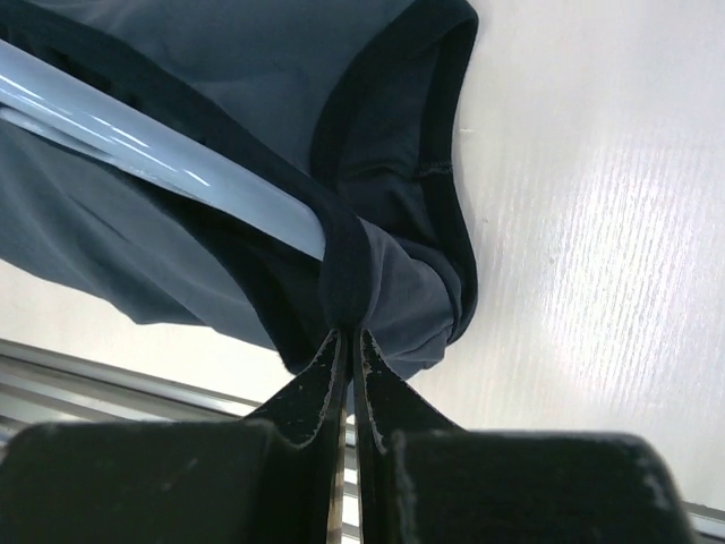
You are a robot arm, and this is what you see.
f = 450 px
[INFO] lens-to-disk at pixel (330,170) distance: disk not visible
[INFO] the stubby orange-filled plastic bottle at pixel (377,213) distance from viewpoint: not in view
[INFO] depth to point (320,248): 15cm
